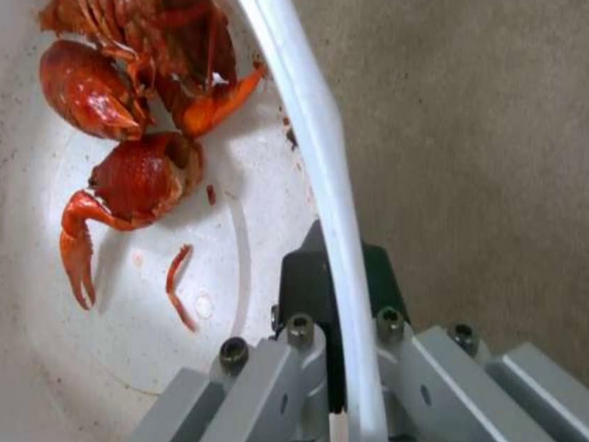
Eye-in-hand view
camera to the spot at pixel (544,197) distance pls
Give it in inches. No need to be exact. The camera is 25 inches from the spot at pixel (544,197).
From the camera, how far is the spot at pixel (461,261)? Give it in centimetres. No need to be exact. The spot at pixel (461,261) sits about 71 centimetres away.
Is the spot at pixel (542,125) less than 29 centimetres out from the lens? No
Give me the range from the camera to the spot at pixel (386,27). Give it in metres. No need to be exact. Depth: 0.67 metres.
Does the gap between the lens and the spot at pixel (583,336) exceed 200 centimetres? No
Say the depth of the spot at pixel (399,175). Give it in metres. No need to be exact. The spot at pixel (399,175) sits about 0.73 metres away.
